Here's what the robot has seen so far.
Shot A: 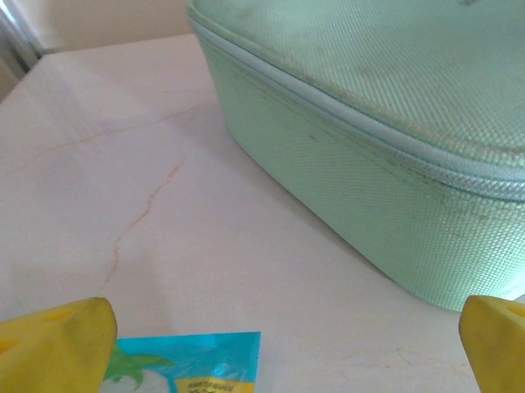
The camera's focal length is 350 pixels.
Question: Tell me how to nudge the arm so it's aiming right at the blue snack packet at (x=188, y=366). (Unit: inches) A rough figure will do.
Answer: 2 to the left / 2 down

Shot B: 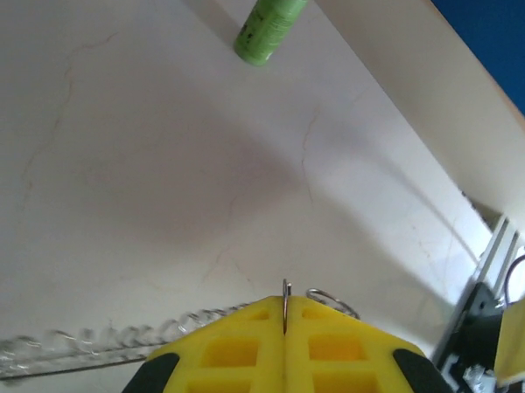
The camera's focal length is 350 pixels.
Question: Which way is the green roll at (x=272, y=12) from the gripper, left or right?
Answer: left

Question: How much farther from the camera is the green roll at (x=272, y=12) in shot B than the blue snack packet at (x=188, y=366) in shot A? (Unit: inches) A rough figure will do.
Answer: 10

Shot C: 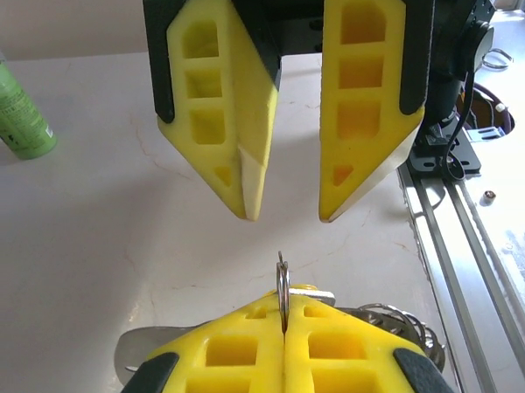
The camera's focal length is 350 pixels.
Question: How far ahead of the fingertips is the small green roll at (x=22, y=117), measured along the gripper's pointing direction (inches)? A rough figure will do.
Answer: 12

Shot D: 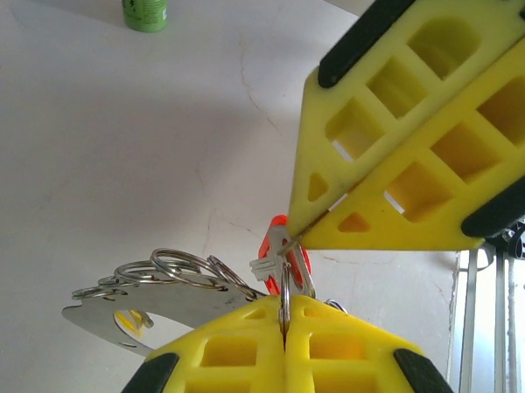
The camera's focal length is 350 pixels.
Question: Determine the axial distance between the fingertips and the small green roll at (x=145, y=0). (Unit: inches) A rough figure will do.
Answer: 14

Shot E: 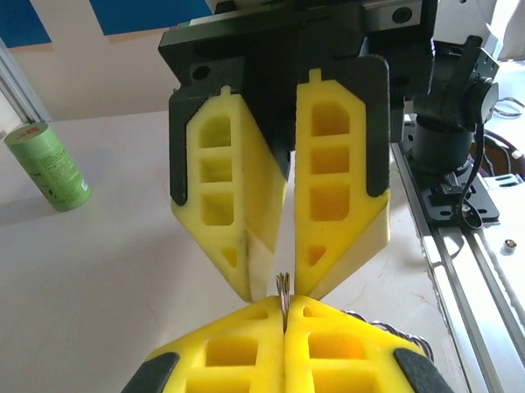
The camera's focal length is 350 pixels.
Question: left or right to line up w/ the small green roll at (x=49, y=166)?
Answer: left

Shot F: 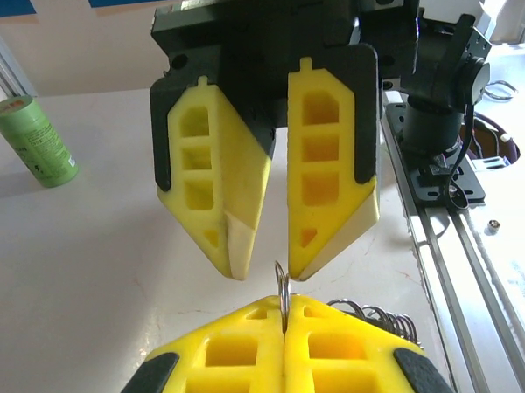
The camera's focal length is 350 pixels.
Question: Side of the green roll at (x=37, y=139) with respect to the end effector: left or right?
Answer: left

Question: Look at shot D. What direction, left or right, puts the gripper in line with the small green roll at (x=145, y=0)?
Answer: left

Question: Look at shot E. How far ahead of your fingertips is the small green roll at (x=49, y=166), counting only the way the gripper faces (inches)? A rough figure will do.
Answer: 12

